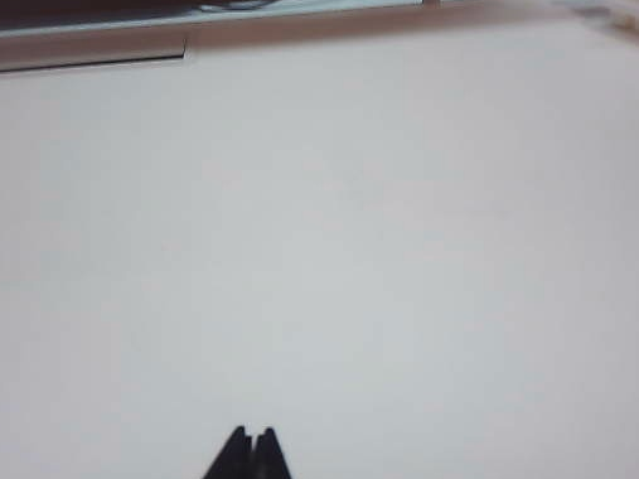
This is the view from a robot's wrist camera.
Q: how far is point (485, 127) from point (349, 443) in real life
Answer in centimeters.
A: 32.1
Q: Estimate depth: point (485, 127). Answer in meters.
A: 0.478
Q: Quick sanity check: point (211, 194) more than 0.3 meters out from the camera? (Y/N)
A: Y
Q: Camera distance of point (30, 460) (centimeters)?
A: 23.7
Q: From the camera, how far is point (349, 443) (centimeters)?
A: 24.2
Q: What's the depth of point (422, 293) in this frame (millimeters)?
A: 316
